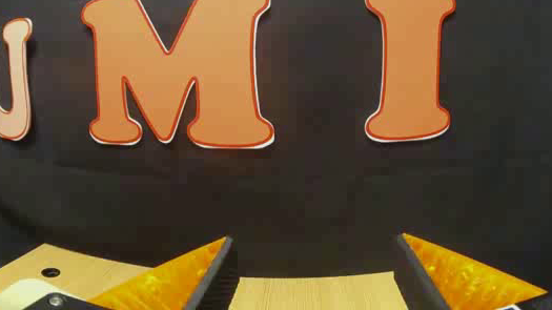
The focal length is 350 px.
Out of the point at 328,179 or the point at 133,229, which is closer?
the point at 328,179

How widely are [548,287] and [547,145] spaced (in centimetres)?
45.9

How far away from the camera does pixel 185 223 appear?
0.650 meters

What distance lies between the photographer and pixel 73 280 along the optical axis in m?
0.654

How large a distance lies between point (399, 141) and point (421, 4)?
270 millimetres

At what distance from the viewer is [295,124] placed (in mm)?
556

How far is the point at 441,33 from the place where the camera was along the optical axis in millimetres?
482

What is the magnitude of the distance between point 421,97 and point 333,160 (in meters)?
0.194

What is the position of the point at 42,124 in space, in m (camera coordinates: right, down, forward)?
(-0.505, -0.044, 0.600)

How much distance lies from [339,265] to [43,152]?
27.07 inches

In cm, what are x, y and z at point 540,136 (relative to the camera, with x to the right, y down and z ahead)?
(53.1, -1.4, 53.0)

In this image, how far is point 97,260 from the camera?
2.497 feet

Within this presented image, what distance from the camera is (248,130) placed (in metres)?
0.563

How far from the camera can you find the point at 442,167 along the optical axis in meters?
0.569

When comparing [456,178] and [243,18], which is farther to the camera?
[456,178]

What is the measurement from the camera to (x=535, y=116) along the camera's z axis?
0.519 metres

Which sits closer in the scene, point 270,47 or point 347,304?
point 270,47

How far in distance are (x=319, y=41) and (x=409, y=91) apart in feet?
0.591

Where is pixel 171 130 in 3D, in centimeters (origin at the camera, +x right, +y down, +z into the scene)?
(-18.3, -4.2, 57.2)

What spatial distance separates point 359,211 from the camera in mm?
613

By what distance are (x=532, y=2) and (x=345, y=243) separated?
25.80 inches
